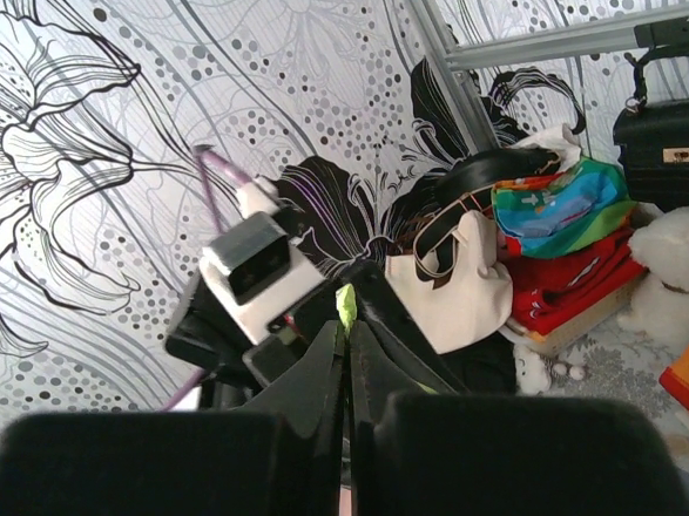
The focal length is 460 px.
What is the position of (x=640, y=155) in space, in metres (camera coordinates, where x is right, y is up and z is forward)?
(0.376, 0.131, 0.578)

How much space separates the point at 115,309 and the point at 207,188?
245 mm

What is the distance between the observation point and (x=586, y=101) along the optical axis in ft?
2.275

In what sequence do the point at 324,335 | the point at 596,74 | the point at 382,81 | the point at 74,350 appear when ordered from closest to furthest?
the point at 324,335 < the point at 596,74 < the point at 74,350 < the point at 382,81

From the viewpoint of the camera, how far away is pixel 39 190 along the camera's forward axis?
0.637 m

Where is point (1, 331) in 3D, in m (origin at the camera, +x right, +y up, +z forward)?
(-0.507, -0.108, 0.663)

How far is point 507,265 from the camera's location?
75.1 cm

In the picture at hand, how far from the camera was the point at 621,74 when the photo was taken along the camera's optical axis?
2.026 feet

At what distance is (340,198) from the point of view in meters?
0.864

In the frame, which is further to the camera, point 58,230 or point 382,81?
point 382,81

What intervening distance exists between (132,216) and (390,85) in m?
0.502

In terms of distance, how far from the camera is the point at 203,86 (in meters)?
0.697

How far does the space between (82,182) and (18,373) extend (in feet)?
1.031

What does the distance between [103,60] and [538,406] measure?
0.745m

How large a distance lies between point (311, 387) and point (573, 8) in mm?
697

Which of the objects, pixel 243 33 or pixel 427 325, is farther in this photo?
pixel 427 325

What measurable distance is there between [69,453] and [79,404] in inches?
33.89

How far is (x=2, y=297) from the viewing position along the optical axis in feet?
2.140

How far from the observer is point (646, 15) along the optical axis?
0.525 meters

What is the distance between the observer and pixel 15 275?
2.137 ft

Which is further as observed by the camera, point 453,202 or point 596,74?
point 453,202

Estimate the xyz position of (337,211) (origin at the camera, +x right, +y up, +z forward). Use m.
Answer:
(-0.013, 0.087, 0.868)

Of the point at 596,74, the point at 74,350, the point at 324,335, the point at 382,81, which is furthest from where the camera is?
the point at 382,81
